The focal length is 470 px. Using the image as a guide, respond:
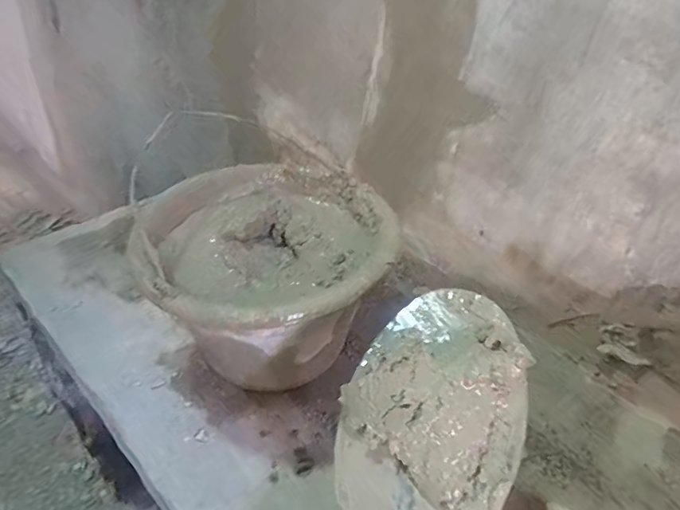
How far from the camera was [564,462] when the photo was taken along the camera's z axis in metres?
0.45

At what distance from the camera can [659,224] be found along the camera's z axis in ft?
1.40

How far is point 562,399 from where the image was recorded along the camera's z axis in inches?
19.70

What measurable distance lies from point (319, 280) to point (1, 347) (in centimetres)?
120.4

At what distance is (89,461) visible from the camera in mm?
986

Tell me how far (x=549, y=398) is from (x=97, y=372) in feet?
1.59

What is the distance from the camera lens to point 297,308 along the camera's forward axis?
374mm

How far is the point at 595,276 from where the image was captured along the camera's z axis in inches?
19.22

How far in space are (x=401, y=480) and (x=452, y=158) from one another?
38.2cm

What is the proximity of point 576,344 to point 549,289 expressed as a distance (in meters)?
0.07

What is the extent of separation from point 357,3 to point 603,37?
29.7 centimetres

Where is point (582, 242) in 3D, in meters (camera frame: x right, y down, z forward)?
(0.249, -0.013, 0.485)

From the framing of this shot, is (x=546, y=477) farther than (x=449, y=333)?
Yes

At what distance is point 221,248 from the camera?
0.48 m

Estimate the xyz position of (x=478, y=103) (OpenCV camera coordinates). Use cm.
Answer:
(15.0, -16.3, 51.1)

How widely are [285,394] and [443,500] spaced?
0.846ft

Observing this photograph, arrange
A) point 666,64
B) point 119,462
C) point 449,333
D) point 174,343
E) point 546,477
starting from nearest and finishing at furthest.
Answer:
point 449,333
point 666,64
point 546,477
point 174,343
point 119,462

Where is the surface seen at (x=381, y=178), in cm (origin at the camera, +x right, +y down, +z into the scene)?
(5.6, -10.4, 64.8)

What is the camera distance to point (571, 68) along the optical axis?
1.419ft

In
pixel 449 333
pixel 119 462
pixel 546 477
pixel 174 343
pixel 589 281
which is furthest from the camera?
pixel 119 462

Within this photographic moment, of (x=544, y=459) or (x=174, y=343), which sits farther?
(x=174, y=343)

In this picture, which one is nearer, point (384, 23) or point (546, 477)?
point (546, 477)

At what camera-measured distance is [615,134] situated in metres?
0.43
